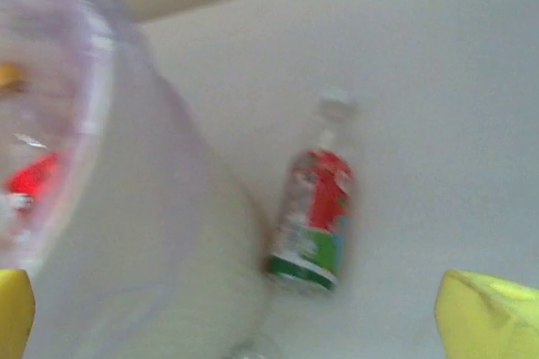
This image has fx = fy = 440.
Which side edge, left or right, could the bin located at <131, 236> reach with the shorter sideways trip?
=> left
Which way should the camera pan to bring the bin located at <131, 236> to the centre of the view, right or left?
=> left
